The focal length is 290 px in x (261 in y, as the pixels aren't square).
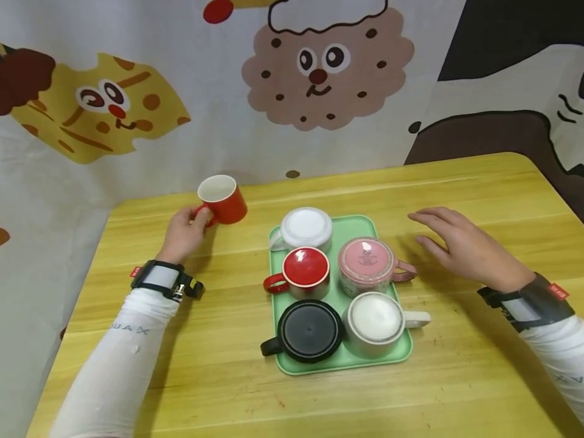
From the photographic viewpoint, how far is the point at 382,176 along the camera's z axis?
2.181 ft

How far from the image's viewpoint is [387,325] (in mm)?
367

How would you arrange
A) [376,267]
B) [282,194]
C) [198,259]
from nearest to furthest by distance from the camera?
[376,267] < [198,259] < [282,194]

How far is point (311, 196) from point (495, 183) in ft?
1.35

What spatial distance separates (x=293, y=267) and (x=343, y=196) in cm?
26.9

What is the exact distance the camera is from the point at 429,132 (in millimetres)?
590

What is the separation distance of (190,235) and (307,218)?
0.20m

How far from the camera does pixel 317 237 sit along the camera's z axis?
49.7cm

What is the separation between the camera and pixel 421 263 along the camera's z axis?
1.757 ft

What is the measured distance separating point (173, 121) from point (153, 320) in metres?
0.36

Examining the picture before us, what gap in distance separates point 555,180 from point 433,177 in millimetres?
247

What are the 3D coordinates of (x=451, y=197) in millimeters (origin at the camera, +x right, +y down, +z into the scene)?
(352, -52, 615)

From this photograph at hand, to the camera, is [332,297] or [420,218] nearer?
[420,218]

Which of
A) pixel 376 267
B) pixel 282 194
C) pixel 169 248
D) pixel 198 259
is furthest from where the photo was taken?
pixel 282 194

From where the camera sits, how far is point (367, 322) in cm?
37.0

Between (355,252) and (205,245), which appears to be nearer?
(355,252)

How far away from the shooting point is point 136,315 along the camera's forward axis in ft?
1.34

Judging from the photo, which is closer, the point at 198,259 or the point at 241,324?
the point at 241,324

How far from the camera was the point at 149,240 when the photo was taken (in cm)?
65.1

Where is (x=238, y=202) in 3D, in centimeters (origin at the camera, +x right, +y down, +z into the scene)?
(-11.8, -4.0, 64.2)

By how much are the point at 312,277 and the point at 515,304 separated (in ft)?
0.88

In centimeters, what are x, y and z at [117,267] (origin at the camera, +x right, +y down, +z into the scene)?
(-36.3, 11.2, 61.3)

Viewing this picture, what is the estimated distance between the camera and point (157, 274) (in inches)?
17.50
